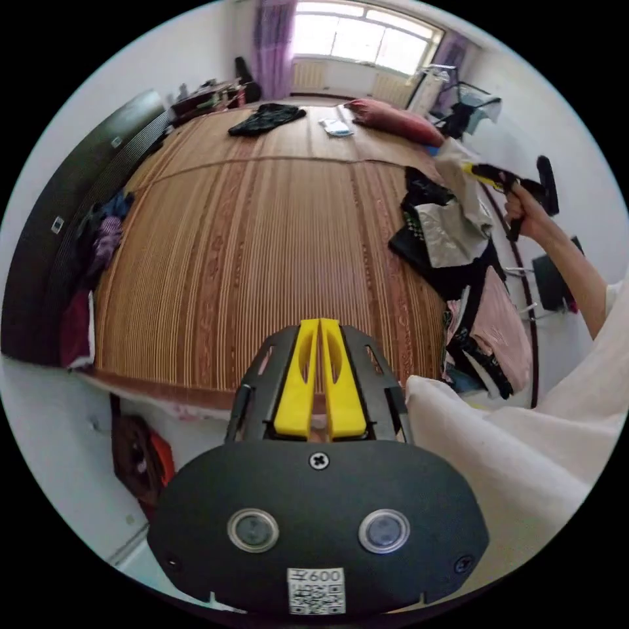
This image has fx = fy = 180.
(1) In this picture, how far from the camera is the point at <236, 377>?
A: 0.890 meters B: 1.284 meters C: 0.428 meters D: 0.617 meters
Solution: C: 0.428 meters
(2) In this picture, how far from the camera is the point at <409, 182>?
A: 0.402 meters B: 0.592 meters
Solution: B: 0.592 meters
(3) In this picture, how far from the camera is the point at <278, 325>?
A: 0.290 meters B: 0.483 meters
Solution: B: 0.483 meters
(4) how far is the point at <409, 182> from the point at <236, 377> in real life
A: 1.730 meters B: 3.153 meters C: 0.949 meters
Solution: C: 0.949 meters
